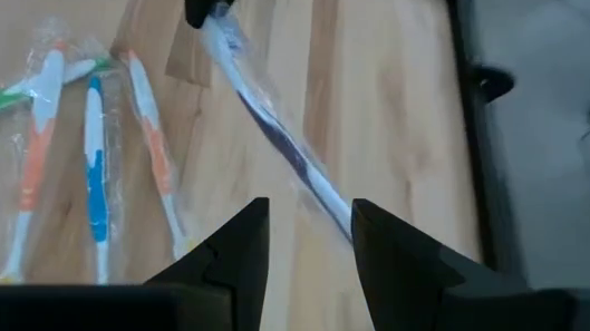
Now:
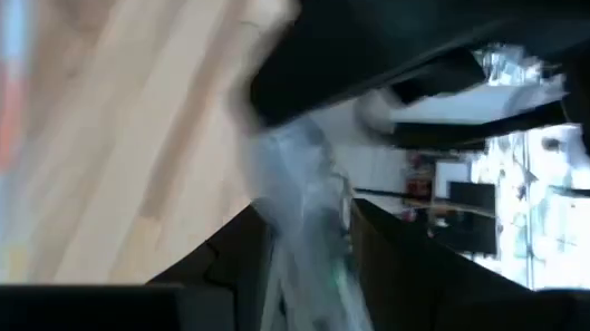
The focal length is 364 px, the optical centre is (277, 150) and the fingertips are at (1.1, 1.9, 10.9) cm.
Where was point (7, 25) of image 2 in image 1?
[137, 97]
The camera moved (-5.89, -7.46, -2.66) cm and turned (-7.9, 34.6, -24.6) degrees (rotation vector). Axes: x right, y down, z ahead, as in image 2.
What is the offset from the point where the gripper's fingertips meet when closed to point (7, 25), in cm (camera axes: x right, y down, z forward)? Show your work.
Match in image 1: (137, 97)
Lens distortion: small
With the camera's turn undone = (137, 97) rotated by (7.9, -34.6, 24.6) degrees = (-177, -165)
Disparity in y = -165 - 25 = -190 px
Pixels from centre = -165 - 150 = -315 px
Depth = (focal length * move down - pixels from centre * move ahead) / disparity = (364 * (-7.46) - (-315) * (-2.66)) / (-190) = (-2715.44 - 837.9) / (-190) = -3553.34 / (-190) = 18.7 cm
Right of the camera: about -14.1 cm
Down from the camera: about -6.5 cm
From the fingertips = (right, down, depth) - fingertips = (-14.1, -6.5, 18.7) - (1.1, 1.9, 10.9) = (-15.2, -8.4, 7.8) cm
Between the fingers? no
